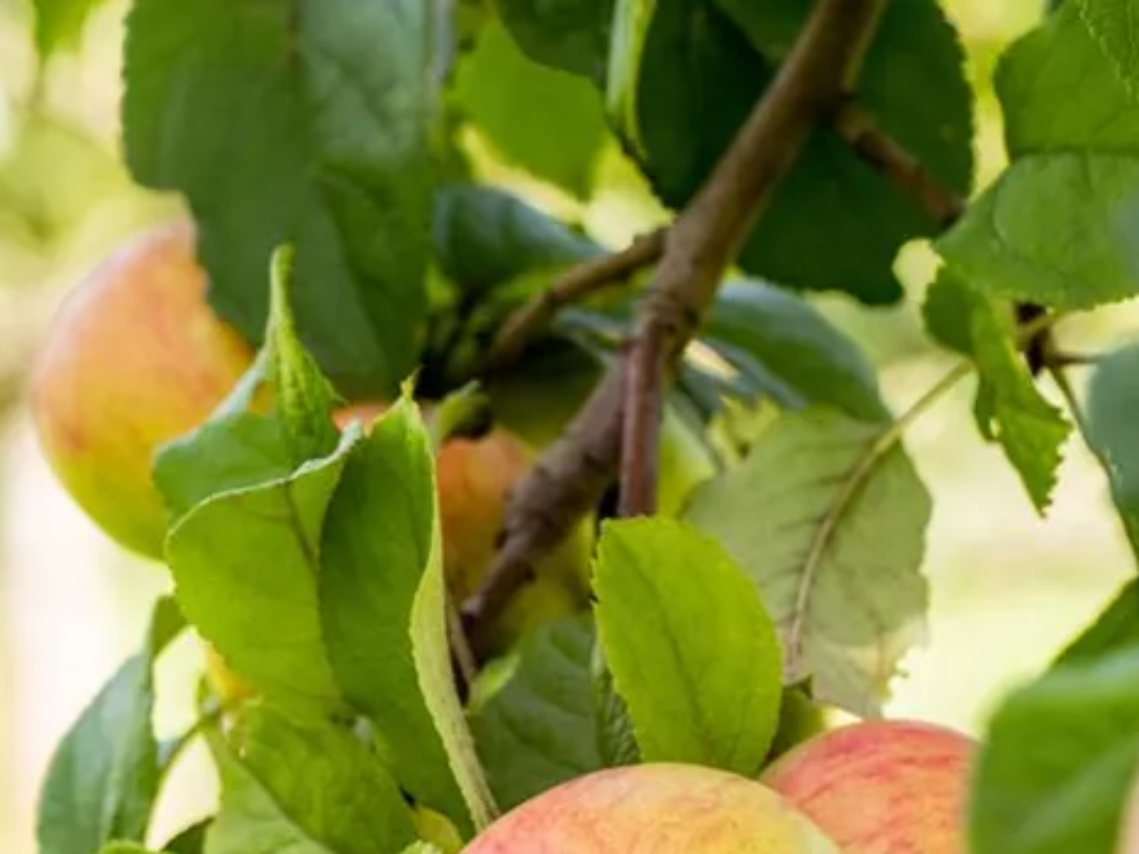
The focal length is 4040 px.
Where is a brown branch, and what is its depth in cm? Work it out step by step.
Location: (571, 294)
Endpoints: (486, 357), (664, 230)
Span in the image = sqrt((664 - 486)^2 + (357 - 230)^2) = 219 px
Real span: about 4.0 cm
Distance = focal length * real span / span in the image = 4040 * 4.0 / 219 = 73.8 cm
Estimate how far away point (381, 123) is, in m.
0.751
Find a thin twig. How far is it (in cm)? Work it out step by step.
Location: (640, 430)
Endpoints: (637, 513), (645, 337)
Span in the image = sqrt((645 - 637)^2 + (513 - 337)^2) = 176 px
Real span: about 2.9 cm
Distance = focal length * real span / span in the image = 4040 * 2.9 / 176 = 66.6 cm
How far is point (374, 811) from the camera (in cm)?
62.6
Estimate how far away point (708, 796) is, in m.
0.543
